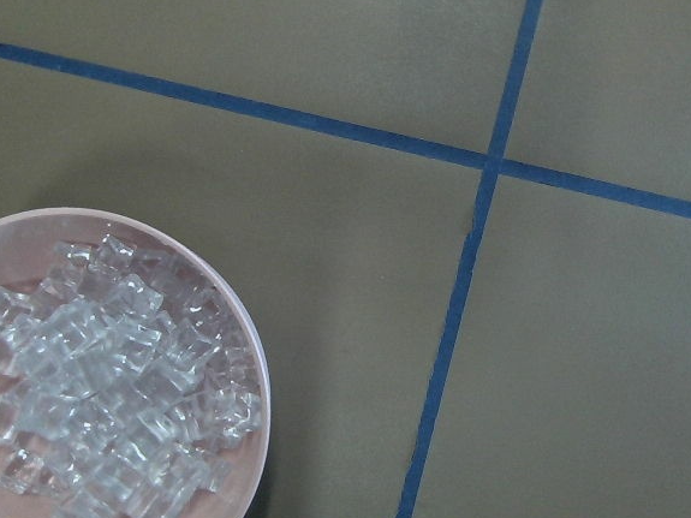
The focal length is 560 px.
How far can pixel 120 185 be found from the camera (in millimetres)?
370

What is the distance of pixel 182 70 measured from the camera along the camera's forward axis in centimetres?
36.5

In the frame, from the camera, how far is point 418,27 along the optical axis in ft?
1.16

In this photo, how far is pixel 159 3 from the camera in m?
0.36

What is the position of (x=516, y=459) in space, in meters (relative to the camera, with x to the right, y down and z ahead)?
(0.111, 0.130, 0.357)

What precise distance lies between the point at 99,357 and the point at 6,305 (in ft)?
0.21

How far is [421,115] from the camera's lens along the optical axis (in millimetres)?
355

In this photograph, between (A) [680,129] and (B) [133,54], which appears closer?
(A) [680,129]

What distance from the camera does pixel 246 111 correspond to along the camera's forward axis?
1.189ft

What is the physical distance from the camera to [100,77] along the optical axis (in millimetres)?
369

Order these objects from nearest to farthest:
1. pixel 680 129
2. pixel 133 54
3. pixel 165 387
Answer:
pixel 165 387 < pixel 680 129 < pixel 133 54

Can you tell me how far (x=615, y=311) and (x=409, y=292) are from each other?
0.13 m

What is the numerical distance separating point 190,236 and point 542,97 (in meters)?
0.24

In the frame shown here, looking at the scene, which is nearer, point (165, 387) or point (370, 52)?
point (165, 387)

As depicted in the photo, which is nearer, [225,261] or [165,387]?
[165,387]

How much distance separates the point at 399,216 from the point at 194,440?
0.598 feet

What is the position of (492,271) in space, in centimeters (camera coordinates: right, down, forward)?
(9.4, 0.8, 35.4)

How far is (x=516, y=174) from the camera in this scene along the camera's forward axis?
0.35 m

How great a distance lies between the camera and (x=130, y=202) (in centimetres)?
37.0

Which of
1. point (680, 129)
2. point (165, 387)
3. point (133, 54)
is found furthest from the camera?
point (133, 54)

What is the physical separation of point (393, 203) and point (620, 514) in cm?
25.0

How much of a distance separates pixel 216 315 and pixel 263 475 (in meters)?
0.13

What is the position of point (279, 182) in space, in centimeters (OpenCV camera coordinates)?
(-4.3, -5.0, 36.2)
